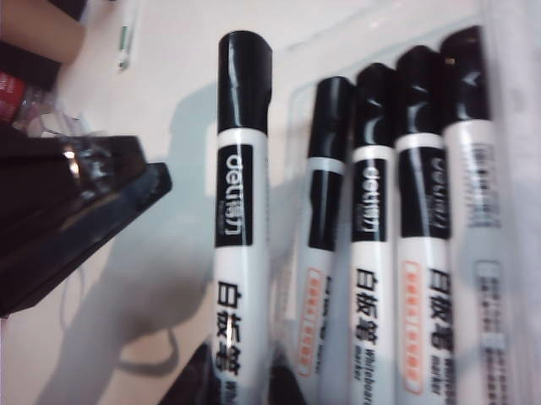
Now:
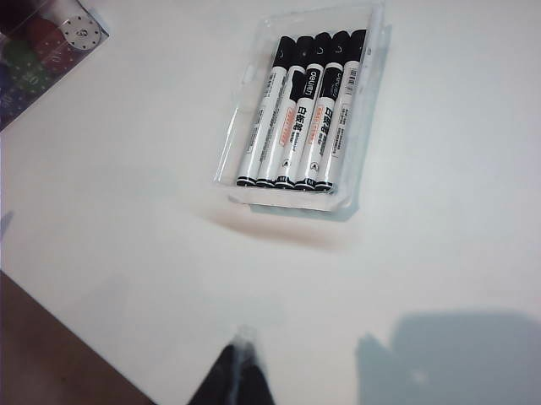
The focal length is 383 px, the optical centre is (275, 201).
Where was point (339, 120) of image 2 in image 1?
[480, 316]
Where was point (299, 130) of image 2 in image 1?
[372, 342]
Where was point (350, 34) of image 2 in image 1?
[437, 48]
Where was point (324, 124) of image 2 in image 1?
[436, 323]
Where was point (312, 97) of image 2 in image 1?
[382, 238]
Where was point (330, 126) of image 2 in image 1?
[454, 325]
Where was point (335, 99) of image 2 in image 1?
[446, 240]
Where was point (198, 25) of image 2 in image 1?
[179, 101]
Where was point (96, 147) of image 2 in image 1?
[86, 326]
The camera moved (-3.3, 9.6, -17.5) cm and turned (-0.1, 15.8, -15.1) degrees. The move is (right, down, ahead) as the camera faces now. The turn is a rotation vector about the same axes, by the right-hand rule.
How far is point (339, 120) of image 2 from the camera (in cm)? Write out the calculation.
In image 1: (480, 316)
Lens distortion: small
Corrected for the turn = (480, 316) rotated by (0.1, -15.8, 15.1) degrees = (328, 337)
Parallax in y = 337 - 120 = 217 px
Pixels from centre = 337 - 201 = 136 px
Depth = (focal length · move down - pixels from centre · move ahead) / parallax = (383 · 9.6 - 136 · (-17.5)) / 217 = (3676.8 - (-2380)) / 217 = 6056.8 / 217 = 27.9 cm
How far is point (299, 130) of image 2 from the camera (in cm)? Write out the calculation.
In image 1: (372, 342)
Lens distortion: small
Corrected for the turn = (372, 342) rotated by (0.1, -15.8, 15.1) degrees = (227, 345)
Parallax in y = 345 - 130 = 215 px
Pixels from centre = 345 - 201 = 144 px
Depth = (focal length · move down - pixels from centre · move ahead) / parallax = (383 · 9.6 - 144 · (-17.5)) / 215 = (3676.8 - (-2520)) / 215 = 6196.8 / 215 = 28.8 cm
